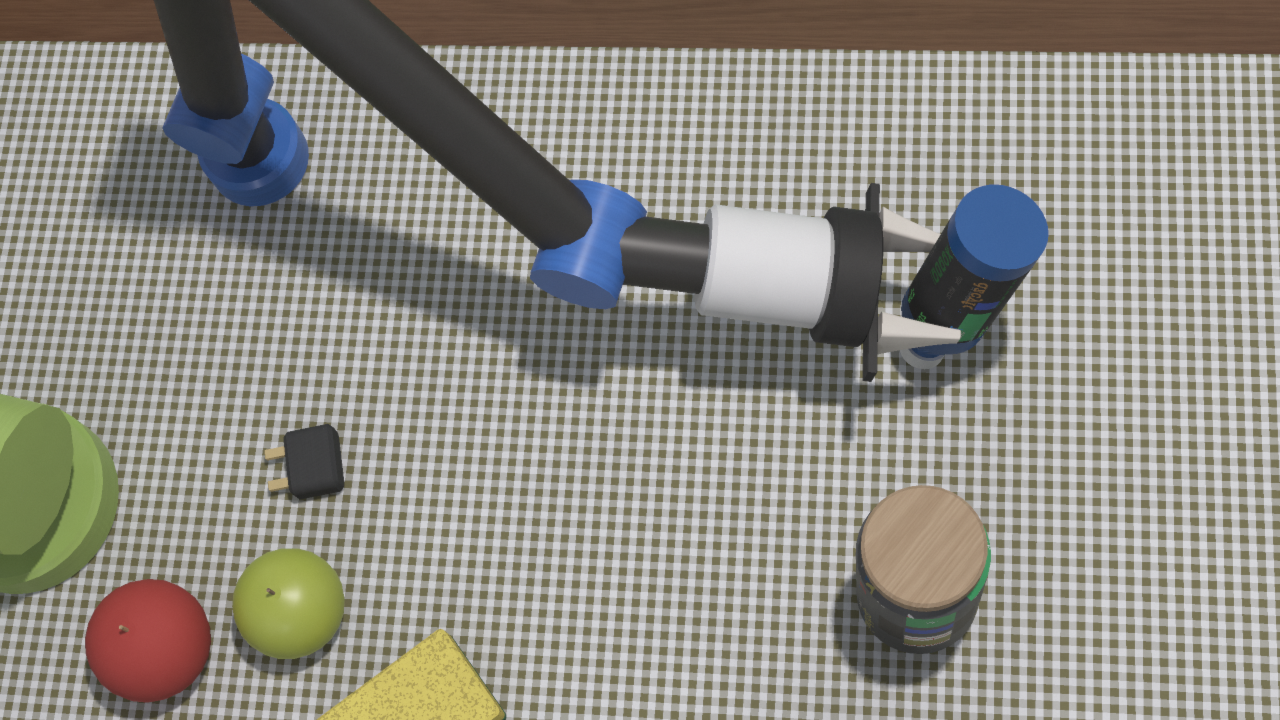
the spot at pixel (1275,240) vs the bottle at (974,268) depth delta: 15.6 centimetres
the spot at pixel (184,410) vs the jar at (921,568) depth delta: 23.6 centimetres
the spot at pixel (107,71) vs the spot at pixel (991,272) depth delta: 30.6 centimetres
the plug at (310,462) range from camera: 120.0 centimetres
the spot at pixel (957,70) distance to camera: 126.1 centimetres
